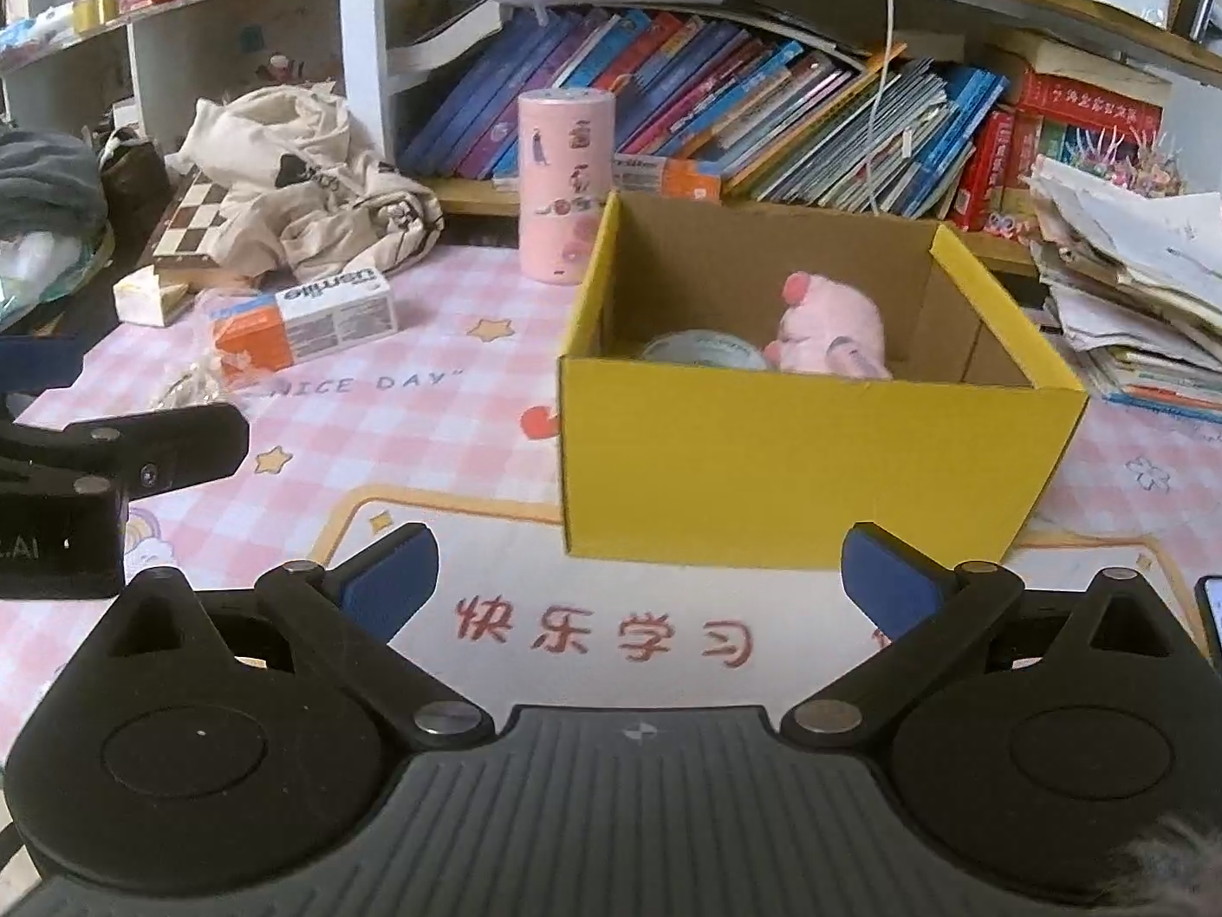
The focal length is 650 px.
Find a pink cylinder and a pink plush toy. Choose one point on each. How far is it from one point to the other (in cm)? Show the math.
Pink cylinder: pixel (563, 124), depth ≈ 49.4 cm
Pink plush toy: pixel (828, 332), depth ≈ 38.8 cm
Gap across the image ≈ 25.0 cm
Depth gap = 49.4 − 38.8 = 10.6 cm
Total distance = √(gap across the image² + depth gap²) = √(25.0² + 10.6²) = 27.2 cm
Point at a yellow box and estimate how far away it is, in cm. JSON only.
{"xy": [684, 465], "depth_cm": 27.8}
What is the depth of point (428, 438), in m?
0.39
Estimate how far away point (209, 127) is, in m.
0.49
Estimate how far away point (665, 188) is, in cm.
62.1
